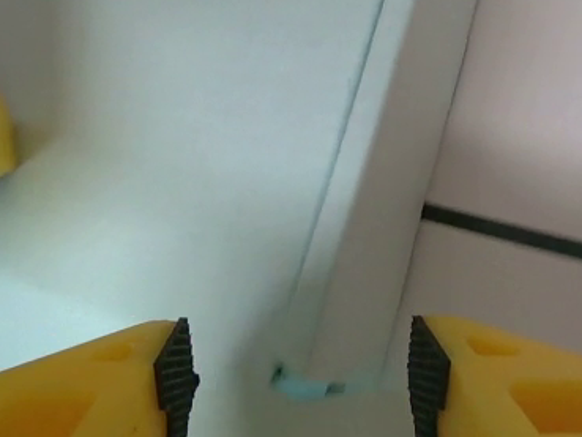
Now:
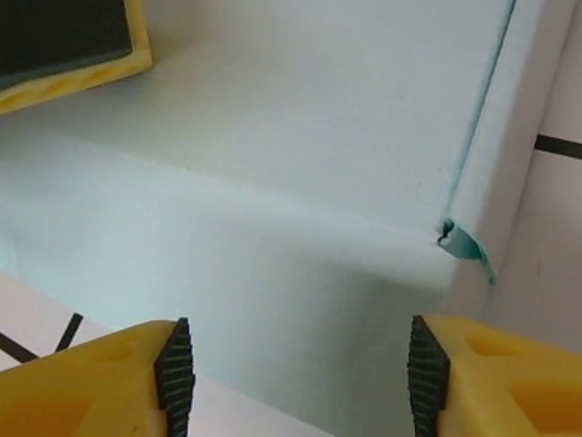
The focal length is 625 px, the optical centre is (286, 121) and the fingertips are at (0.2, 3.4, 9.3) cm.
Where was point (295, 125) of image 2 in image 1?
[137, 231]
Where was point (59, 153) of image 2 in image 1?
out of view
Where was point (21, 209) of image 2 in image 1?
out of view
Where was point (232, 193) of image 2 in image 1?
[76, 305]
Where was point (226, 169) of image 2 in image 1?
[71, 279]
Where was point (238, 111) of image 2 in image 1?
[85, 213]
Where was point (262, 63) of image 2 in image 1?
[117, 160]
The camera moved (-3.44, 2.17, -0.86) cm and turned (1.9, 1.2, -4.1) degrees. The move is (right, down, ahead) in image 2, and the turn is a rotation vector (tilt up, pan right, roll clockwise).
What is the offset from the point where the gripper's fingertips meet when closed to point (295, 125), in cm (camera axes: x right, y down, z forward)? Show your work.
Same point in image 1: (137, 231)
Lens distortion: small
Corrected for the turn = (137, 231) rotated by (-1.9, -1.2, 4.1) degrees = (114, 242)
Shift in x = 114 - 295 = -181 px
Pixels from centre = 114 - 286 = -172 px
Depth = (focal length · move right - pixels from centre · move ahead) / shift = (625 · (-3.44) - (-172) · (-0.86)) / (-181) = (-2150 - 147.92) / (-181) = -2297.92 / (-181) = 12.7 cm
Right of the camera = (x - centre x) · depth / focal length = (295 - 286) · 12.7 / 625 = 0.2 cm
Down from the camera = (y - centre y) · depth / focal length = (125 - 121) · 12.7 / 625 = 0.1 cm
Offset = (right, down, depth) - fingertips = (0.2, 0.1, 12.7) - (0.2, 3.4, 9.3) = (0.0, -3.3, 3.4) cm
Would the fingertips close on that exact spot? no
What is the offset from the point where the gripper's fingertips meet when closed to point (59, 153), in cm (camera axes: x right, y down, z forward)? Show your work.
Same point in image 1: out of view, so can't triangulate
Depth by eye ≈ 15.4 cm
Right of the camera = (x - centre x) · depth / focal length = (59 - 286) · 15.4 / 625 = -5.6 cm
Down from the camera = (y - centre y) · depth / focal length = (153 - 121) · 15.4 / 625 = 0.8 cm
Offset = (right, down, depth) - fingertips = (-5.6, 0.8, 15.4) - (0.2, 3.4, 9.3) = (-5.8, -2.6, 6.1) cm
Would the fingertips close on that exact spot? no
